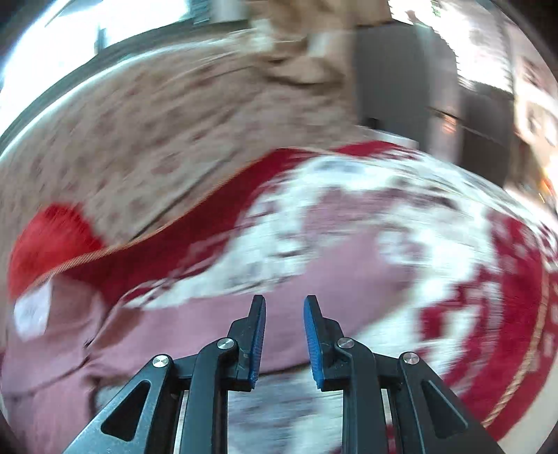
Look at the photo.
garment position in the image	(195, 335)
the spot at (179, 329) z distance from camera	22cm
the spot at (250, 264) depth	30cm
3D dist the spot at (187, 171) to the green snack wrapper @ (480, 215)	not in this picture
